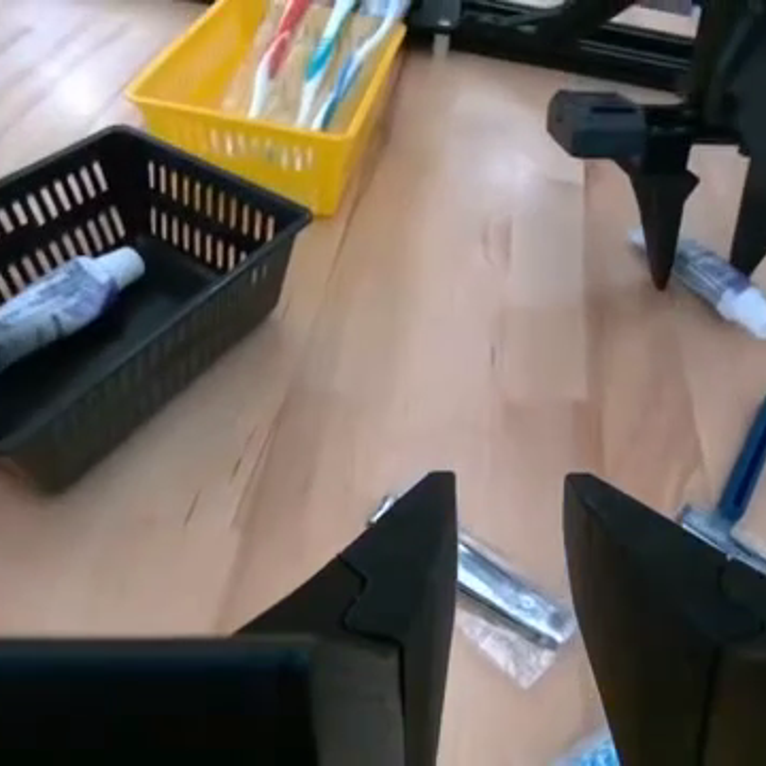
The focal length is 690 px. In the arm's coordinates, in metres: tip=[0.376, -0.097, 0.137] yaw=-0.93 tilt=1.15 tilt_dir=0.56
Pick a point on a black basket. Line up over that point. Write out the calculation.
Black basket: at (173, 337)
Going straight down, the gripper lands: below the image
Gap right in the image ≈ -0.096 m
Gap up in the image ≈ 0.125 m
Image right, in the arm's axes = (cos(yaw), sin(yaw)) = (cos(-0.93), sin(-0.93)) = (0.598, -0.802)
Image up, in the arm's axes = (-sin(yaw), cos(yaw)) = (0.802, 0.598)
Move = gap right × image right + gap up × image up = -0.096 × (0.598, -0.802) + 0.125 × (0.802, 0.598) = (0.043, 0.152) m
New position = tip + move = (0.376, -0.097) + (0.043, 0.152) = (0.419, 0.055) m
Distance to move = √(0.043² + 0.152²) = 0.158 m
Already lined up (within 0.02 m)? 0.158 ≥ 0.02, so no
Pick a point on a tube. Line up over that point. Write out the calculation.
Tube: at (724, 296)
Going straight down, the gripper lands: below the image
Gap right in the image ≈ 0.153 m
Gap up in the image ≈ 0.225 m
Image right, in the arm's axes = (cos(yaw), sin(yaw)) = (cos(-0.93), sin(-0.93)) = (0.598, -0.802)
Image up, in the arm's axes = (-sin(yaw), cos(yaw)) = (0.802, 0.598)
Move = gap right × image right + gap up × image up = 0.153 × (0.598, -0.802) + 0.225 × (0.802, 0.598) = (0.272, 0.012) m
New position = tip + move = (0.376, -0.097) + (0.272, 0.012) = (0.648, -0.085) m
Distance to move = √(0.272² + 0.012²) = 0.272 m
Already lined up (within 0.02 m)? 0.272 ≥ 0.02, so no
